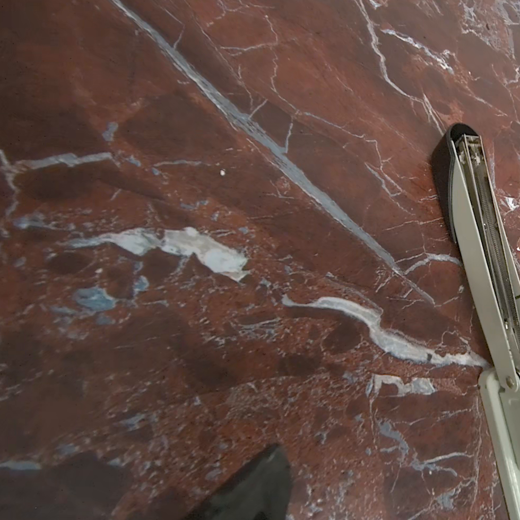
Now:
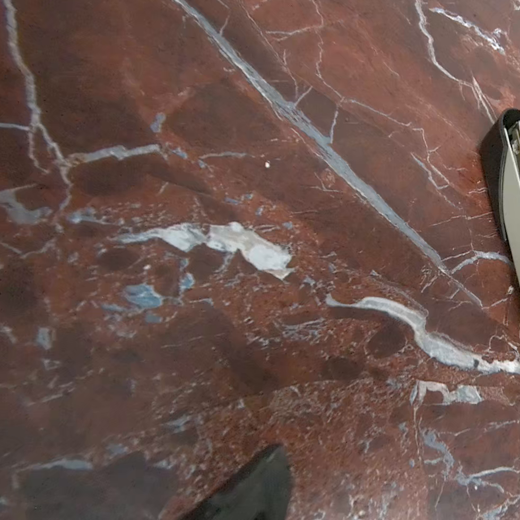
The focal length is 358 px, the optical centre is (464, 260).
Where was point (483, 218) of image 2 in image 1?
[434, 223]
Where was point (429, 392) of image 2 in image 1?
[384, 385]
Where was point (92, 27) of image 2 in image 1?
[40, 38]
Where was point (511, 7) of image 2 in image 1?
[459, 31]
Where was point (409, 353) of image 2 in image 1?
[365, 349]
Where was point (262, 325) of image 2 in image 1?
[218, 325]
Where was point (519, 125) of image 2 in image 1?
[465, 138]
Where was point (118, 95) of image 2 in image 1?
[68, 104]
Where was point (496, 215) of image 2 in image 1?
[447, 220]
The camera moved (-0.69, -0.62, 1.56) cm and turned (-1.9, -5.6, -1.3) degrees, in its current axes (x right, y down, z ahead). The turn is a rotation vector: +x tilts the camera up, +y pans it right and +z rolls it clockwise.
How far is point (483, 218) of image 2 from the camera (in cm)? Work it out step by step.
Same point in image 1: (434, 223)
Lens distortion: small
Corrected for the turn = (434, 223) rotated by (1.9, 5.6, 1.3) degrees = (470, 211)
Parallax in x = 470 - 483 = -13 px
Pixels from centre = 470 - 464 = 6 px
Depth = (focal length × move right - pixels from centre × move ahead) / parallax = (358 × (-0.69) - 6 × 1.56) / (-13) = (-247.02 - 9.36) / (-13) = -256.38 / (-13) = 19.7 cm
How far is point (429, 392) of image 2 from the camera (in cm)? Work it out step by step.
Same point in image 1: (384, 385)
Lens distortion: small, but non-square pixels can throw off triangulation
Depth by eye ≈ 16.6 cm
